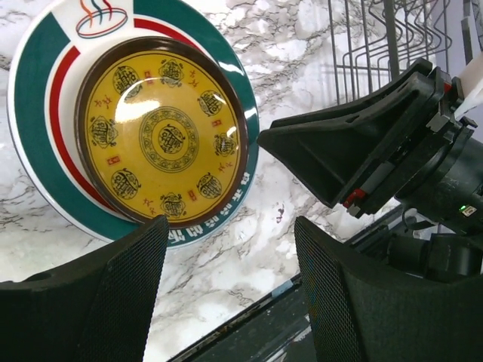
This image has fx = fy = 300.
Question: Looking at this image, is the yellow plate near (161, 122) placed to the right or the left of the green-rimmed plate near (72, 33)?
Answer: right

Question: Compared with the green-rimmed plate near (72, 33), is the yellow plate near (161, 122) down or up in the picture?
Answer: down

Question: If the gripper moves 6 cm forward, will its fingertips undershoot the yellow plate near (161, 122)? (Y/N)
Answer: Y

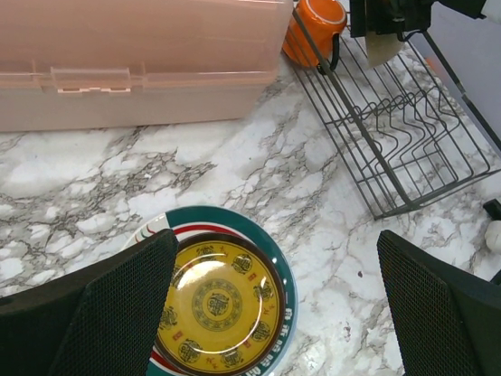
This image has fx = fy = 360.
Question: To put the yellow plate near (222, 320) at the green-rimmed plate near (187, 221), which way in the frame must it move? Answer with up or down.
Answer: up

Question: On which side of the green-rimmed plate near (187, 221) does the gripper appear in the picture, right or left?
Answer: right

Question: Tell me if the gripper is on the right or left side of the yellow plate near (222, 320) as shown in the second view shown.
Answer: right

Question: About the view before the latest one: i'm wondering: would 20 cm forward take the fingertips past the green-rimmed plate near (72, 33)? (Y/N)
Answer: Y

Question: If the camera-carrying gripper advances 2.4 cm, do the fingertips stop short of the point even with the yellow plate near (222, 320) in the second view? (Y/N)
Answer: Y

